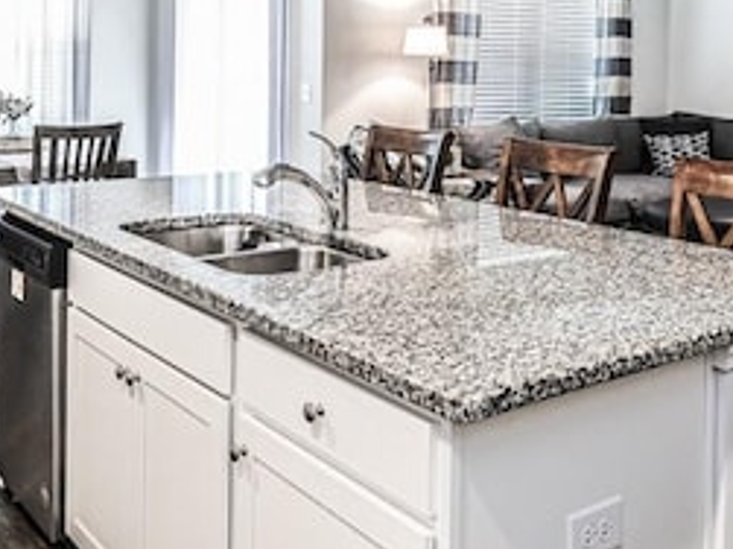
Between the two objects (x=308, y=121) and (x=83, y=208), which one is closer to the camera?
(x=83, y=208)

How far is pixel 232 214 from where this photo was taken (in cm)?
284

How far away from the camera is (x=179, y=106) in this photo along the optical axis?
8176 mm

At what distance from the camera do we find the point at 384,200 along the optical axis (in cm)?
317

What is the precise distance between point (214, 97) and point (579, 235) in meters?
5.56

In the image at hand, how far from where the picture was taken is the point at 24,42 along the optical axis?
25.9 ft

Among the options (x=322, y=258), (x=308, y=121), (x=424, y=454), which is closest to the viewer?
(x=424, y=454)

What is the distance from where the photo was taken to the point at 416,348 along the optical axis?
1518 millimetres

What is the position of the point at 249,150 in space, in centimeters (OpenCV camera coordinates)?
(-77, -84, 740)

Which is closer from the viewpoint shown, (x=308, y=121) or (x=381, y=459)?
(x=381, y=459)

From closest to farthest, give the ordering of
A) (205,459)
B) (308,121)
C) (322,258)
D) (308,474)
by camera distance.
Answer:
1. (308,474)
2. (205,459)
3. (322,258)
4. (308,121)

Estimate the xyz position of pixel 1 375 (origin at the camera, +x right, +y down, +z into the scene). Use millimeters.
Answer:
(-1003, 274, 3184)

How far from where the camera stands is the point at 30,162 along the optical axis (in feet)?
17.7

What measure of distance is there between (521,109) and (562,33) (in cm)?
70

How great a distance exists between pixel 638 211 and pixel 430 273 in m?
5.02

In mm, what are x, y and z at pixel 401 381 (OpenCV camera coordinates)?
(48, 135, 1402)

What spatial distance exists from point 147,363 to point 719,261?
1182 mm

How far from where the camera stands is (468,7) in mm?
7089

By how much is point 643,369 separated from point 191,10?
275 inches

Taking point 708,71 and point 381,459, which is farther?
point 708,71

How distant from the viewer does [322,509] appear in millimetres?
1650

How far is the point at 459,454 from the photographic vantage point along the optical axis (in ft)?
4.54

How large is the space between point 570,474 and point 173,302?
926 mm
